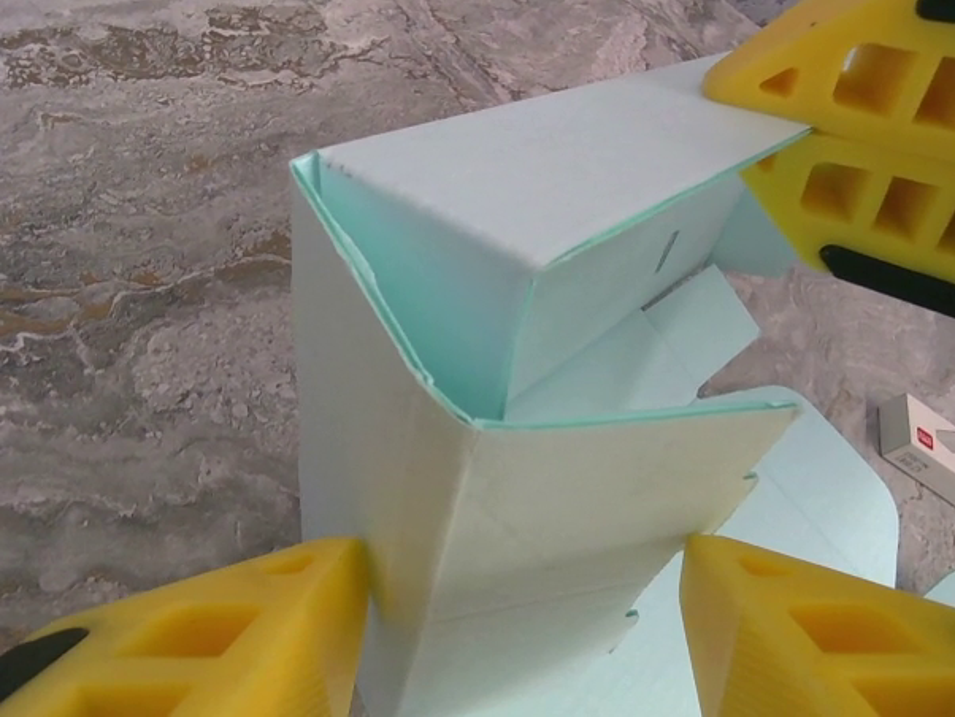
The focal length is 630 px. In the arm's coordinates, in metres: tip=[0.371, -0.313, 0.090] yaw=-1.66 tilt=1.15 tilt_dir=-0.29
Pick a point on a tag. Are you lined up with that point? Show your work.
Tag: pixel (925, 437)
Going straight down, the gripper lands at: (524, 571)
Gap right in the picture ≈ 0.215 m
Gap up in the picture ≈ 0.101 m
Picture right, in the arm's axes = (cos(yaw), sin(yaw)) = (cos(-1.66), sin(-1.66)) = (-0.089, -0.996)
Picture up, in the arm's axes = (-sin(yaw), cos(yaw)) = (0.996, -0.089)
Move = gap right × picture right + gap up × picture up = 0.215 × (-0.089, -0.996) + 0.101 × (0.996, -0.089) = (0.081, -0.223) m
Goal = tip + move = (0.371, -0.313) + (0.081, -0.223) = (0.452, -0.536) m
Distance to move = √(0.081² + (-0.223)²) = 0.237 m
Lined up (within 0.02 m)? 0.237 ≥ 0.02, so no
